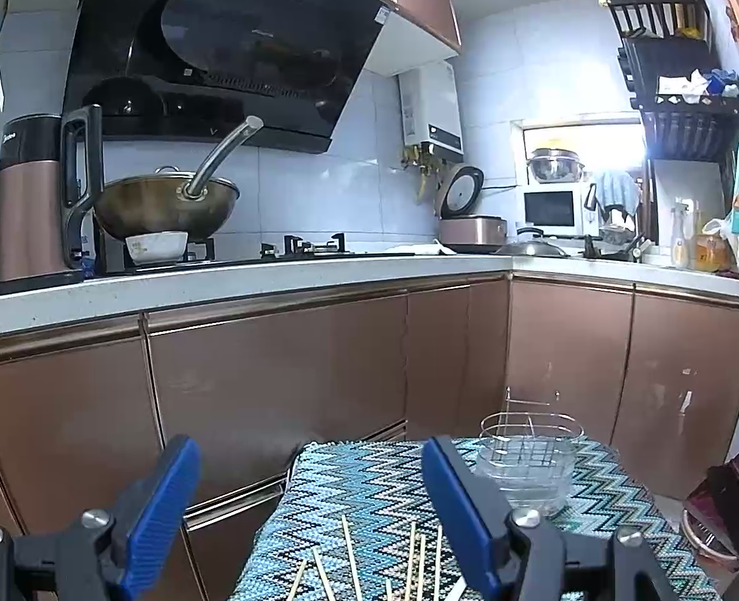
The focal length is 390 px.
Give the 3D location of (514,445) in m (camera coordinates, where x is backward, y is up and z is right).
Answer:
(-0.476, -0.189, 0.202)

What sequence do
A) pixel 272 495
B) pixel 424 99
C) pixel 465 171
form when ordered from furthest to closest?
1. pixel 465 171
2. pixel 424 99
3. pixel 272 495

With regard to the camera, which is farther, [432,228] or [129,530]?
[432,228]

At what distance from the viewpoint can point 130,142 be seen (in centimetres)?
88.4

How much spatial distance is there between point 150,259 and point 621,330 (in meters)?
1.261

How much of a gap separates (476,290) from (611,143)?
1193 mm

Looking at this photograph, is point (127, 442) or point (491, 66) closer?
point (127, 442)

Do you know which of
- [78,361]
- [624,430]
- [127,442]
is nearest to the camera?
[78,361]

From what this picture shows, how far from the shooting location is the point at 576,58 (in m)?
1.438

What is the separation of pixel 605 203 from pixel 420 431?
1.114 m

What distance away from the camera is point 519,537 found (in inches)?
3.02

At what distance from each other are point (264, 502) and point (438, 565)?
1.198 feet

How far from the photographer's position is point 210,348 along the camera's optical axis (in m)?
0.536

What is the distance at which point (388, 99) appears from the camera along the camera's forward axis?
64.53 inches

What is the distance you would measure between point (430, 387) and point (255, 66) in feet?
3.165

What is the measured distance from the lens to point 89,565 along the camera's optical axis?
2.06 inches

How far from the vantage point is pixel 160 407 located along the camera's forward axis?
0.479m

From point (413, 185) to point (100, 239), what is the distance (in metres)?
1.394

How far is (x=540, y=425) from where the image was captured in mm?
1250

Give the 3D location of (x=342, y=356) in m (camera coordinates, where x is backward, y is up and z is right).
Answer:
(-0.738, -0.106, -0.052)

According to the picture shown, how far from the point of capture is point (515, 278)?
4.244 feet

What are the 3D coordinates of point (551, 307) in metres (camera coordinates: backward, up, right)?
(-1.208, -0.012, 0.613)
